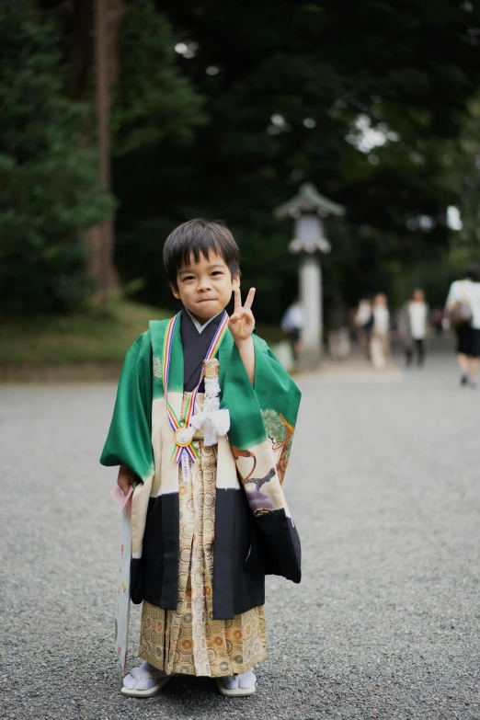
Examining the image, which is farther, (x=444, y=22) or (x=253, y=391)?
(x=444, y=22)

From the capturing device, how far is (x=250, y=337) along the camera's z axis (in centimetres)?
252

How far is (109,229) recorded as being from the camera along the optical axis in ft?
46.6

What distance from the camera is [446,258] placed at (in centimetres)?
4169

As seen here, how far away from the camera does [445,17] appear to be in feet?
53.9

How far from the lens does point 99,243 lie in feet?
48.8

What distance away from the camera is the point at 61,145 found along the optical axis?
11.9 m

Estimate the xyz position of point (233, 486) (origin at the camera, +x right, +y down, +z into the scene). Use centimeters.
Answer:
(-2, 41, 248)

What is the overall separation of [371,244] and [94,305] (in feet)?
54.0

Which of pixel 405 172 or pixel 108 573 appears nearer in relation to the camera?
pixel 108 573

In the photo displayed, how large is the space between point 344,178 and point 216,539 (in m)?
21.9

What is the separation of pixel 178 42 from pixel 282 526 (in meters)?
15.2

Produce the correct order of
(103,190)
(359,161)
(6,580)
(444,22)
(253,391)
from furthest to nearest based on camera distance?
(359,161), (444,22), (103,190), (6,580), (253,391)

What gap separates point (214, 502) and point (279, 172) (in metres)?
21.5

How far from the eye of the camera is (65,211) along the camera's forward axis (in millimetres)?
11906

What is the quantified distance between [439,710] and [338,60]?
56.7 feet

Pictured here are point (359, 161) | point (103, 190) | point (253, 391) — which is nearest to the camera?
point (253, 391)

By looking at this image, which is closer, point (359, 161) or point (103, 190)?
point (103, 190)

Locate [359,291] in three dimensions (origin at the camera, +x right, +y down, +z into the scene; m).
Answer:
(4.61, -2.67, 29.86)

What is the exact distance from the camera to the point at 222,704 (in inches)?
98.3

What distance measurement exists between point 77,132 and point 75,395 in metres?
5.00

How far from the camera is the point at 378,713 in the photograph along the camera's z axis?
95.3 inches

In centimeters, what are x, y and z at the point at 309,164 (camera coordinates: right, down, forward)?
(202, -569, 2241)
